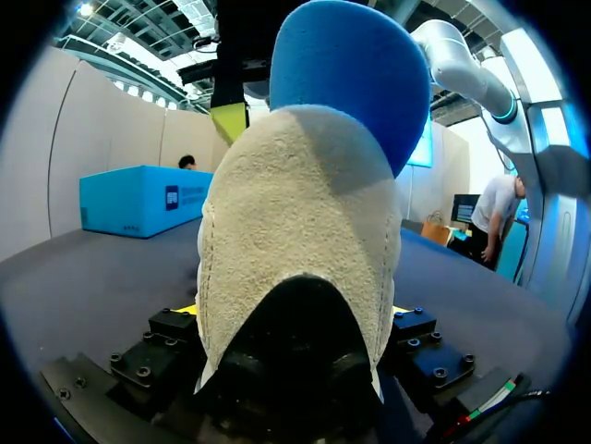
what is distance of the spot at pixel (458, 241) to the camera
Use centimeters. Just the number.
153
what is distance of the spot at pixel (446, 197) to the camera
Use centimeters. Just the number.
195
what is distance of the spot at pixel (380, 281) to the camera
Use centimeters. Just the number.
6
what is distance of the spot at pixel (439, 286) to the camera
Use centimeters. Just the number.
19
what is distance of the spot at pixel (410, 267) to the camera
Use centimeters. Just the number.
25
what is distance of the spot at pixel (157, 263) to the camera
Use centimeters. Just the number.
21
